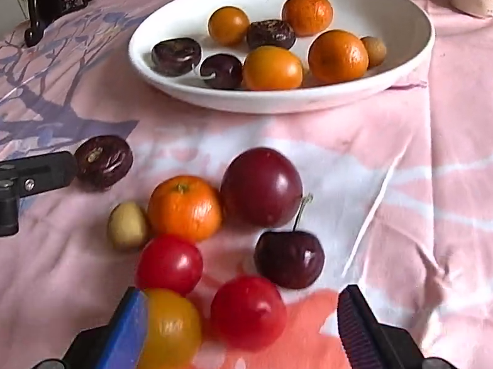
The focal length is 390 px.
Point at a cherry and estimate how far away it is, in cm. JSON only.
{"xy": [289, 258], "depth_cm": 15.9}
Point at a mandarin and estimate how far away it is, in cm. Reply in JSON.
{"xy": [185, 208], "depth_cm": 18.0}
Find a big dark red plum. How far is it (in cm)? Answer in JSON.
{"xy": [261, 186], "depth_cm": 17.8}
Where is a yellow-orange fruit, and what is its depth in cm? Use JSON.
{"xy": [168, 332], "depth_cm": 13.3}
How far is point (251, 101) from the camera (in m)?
0.223
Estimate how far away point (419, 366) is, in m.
0.071
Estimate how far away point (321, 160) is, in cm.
22.5
